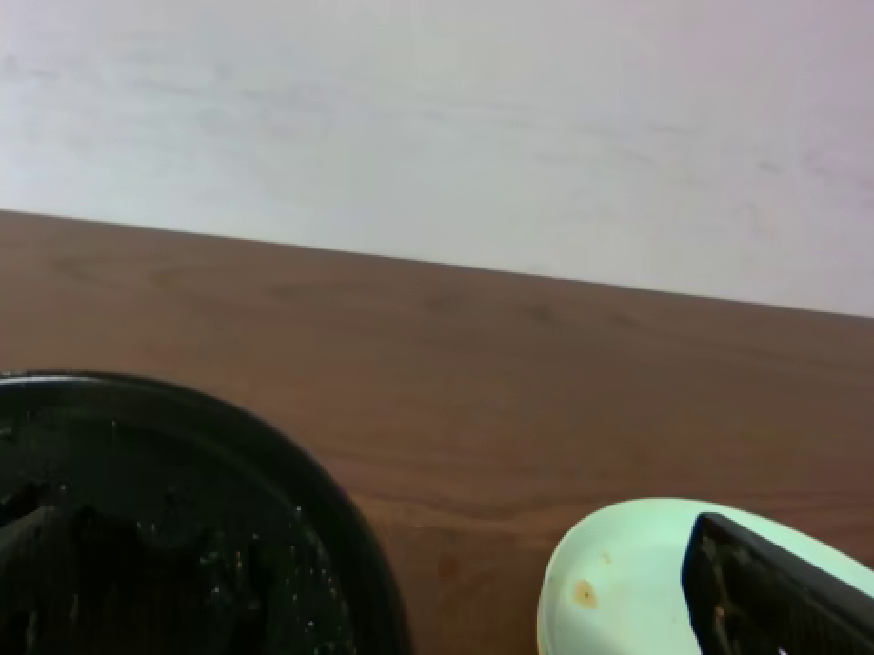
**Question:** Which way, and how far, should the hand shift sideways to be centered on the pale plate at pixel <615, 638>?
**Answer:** That's 4.1 inches to the right.

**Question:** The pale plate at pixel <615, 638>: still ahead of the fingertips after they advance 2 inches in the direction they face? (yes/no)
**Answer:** yes

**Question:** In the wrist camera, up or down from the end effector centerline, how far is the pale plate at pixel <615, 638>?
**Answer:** 6.1 inches down relative to the gripper axis.

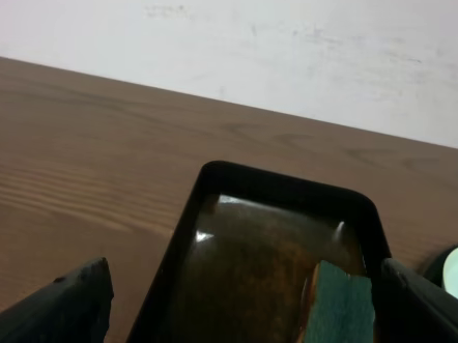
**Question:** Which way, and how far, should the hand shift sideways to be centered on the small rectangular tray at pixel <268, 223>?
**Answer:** That's 1.1 inches to the right.

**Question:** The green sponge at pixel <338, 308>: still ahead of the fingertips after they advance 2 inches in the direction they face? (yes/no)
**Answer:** yes

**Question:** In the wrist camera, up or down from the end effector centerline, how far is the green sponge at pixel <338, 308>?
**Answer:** 5.4 inches down relative to the gripper axis.

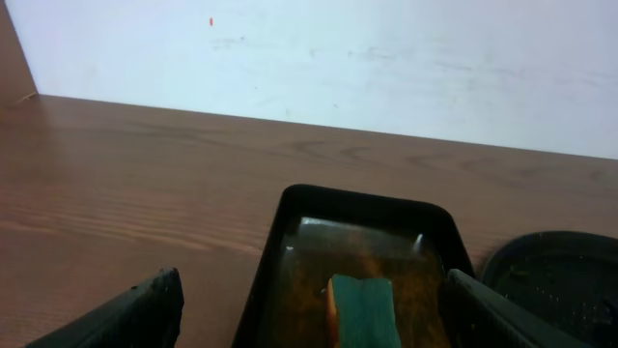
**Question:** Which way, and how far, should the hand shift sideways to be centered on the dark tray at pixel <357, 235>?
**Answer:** That's 2.1 inches to the right.

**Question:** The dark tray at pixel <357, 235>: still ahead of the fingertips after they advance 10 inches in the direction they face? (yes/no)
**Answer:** no

